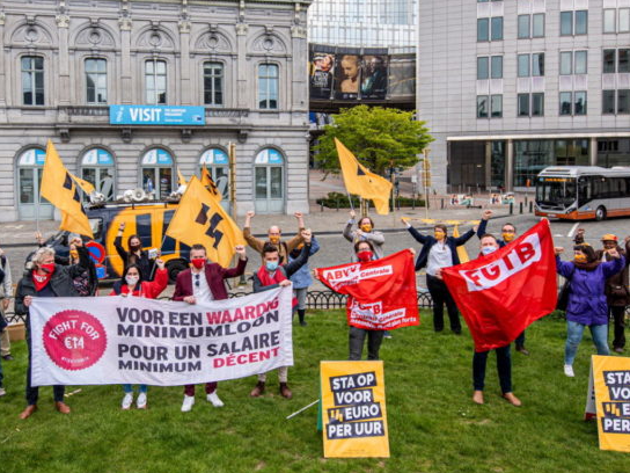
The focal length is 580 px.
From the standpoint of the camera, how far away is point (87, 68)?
32666mm

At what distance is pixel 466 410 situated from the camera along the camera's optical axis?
25.7ft

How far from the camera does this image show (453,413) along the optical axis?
25.4 ft

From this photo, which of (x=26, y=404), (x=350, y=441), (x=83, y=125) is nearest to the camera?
(x=350, y=441)

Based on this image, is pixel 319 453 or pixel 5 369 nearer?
pixel 319 453

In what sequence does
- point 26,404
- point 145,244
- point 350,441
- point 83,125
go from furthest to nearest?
point 83,125 → point 145,244 → point 26,404 → point 350,441

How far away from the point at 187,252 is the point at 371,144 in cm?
2797

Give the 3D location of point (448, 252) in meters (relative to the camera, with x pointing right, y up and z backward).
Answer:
(2.37, -0.26, -10.72)

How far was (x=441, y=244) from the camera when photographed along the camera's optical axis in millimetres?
10720

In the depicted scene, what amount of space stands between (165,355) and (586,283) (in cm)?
584

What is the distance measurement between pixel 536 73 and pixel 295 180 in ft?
94.9

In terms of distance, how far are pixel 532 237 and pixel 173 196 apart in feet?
45.4

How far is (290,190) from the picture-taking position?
120 ft

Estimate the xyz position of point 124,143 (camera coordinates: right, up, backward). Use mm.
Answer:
(-11273, 5509, -33336)

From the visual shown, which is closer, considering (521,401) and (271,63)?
(521,401)

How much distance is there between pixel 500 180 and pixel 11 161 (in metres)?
42.8

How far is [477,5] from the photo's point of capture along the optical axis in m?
53.4

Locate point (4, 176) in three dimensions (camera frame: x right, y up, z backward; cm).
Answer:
(-1761, 337, -3160)

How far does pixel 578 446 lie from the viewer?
6975mm

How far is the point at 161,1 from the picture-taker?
33163 millimetres

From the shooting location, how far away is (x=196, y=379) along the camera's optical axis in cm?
753

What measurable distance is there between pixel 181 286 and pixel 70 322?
149 cm
